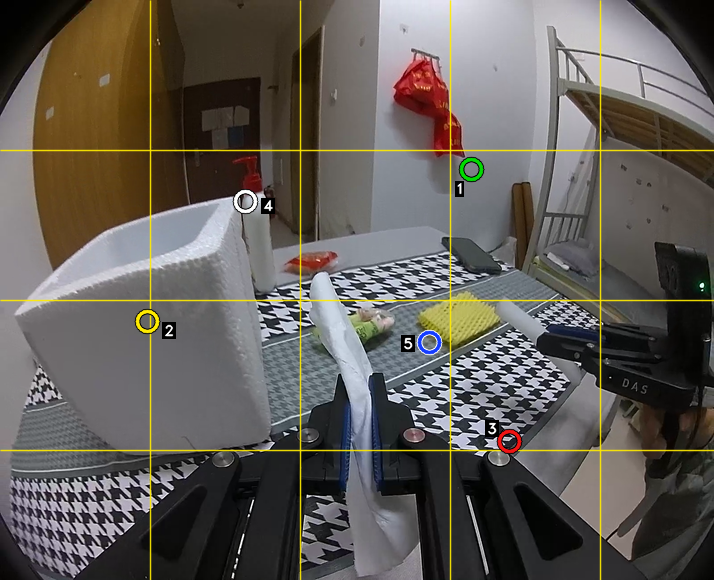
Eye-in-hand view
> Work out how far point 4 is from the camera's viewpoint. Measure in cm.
Estimated at 33 centimeters.
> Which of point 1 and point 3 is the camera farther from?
Point 1.
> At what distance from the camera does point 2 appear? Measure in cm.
Somewhere near 11 centimeters.
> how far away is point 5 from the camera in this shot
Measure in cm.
Around 31 centimeters.
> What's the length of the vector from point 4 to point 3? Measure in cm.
approx 41 centimeters
